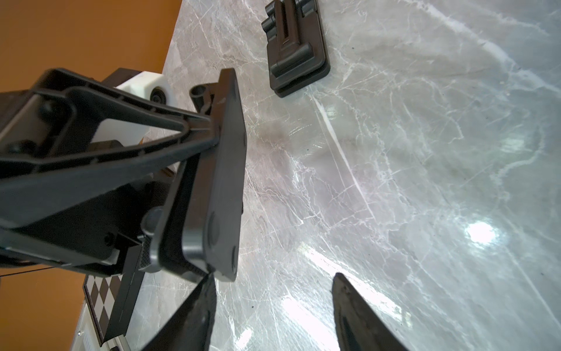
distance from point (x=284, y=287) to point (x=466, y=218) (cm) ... 17.1
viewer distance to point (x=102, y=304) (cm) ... 37.2
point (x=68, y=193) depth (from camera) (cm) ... 7.3
